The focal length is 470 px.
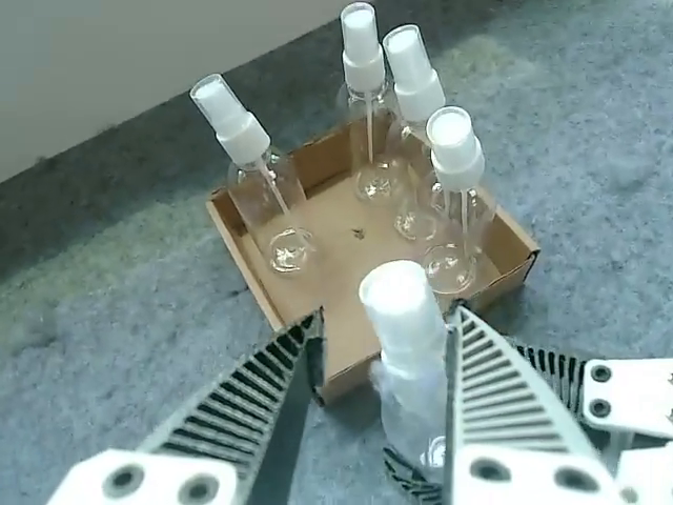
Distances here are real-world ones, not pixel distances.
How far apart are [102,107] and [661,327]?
1.488 ft

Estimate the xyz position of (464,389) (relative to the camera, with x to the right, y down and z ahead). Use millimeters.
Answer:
(26, 28, 96)

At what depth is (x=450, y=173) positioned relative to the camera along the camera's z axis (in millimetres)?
216

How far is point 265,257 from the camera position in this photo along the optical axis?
0.323 meters

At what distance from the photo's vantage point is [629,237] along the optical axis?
12.25 inches

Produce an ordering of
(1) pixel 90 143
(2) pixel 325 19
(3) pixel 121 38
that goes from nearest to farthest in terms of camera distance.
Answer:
(3) pixel 121 38 → (1) pixel 90 143 → (2) pixel 325 19

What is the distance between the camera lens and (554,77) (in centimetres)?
39.3

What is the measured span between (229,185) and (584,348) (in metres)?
0.226

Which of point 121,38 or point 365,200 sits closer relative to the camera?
point 365,200

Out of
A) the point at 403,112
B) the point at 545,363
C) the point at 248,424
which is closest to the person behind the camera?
the point at 248,424

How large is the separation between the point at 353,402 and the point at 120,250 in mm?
212

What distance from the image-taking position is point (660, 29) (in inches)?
15.92

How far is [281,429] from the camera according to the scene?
0.097 meters

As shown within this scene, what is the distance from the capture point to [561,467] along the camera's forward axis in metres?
0.074

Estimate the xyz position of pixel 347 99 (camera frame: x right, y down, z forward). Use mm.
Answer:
(7, -95, 298)

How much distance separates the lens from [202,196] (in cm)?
37.9

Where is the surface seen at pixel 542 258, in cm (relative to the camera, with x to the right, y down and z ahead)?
(13.5, 0.5, 31.2)

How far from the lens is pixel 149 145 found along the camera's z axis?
41.7cm

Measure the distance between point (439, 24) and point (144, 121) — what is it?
287mm

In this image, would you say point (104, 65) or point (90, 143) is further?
point (90, 143)

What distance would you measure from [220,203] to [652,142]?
1.032 ft

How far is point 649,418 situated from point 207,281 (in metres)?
0.277
